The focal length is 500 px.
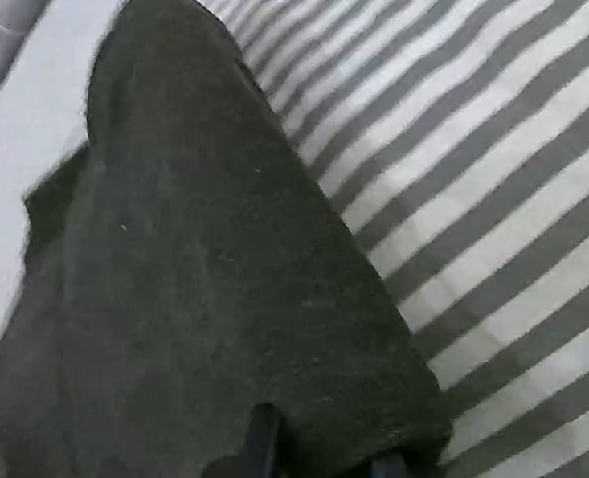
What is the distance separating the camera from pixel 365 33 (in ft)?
0.490

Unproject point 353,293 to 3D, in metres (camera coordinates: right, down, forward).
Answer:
(0.013, 0.012, 0.107)

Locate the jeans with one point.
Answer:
(181,271)

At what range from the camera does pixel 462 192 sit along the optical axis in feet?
0.370

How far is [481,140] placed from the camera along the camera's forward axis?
112 mm

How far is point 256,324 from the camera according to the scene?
115mm

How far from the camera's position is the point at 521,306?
9.8 centimetres

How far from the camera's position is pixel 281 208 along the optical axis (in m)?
0.121

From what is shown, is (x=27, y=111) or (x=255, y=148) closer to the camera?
(x=255, y=148)

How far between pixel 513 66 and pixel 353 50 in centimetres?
5.6

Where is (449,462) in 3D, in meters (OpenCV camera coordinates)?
(0.036, 0.051, 0.101)

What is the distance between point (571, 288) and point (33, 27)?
3.431 feet

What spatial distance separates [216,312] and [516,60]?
0.101 m

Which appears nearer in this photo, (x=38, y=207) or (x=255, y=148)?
(x=255, y=148)

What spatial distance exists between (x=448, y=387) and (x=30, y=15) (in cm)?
102.6

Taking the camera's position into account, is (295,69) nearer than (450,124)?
No

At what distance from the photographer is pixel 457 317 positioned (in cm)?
10.7

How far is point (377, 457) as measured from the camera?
90mm
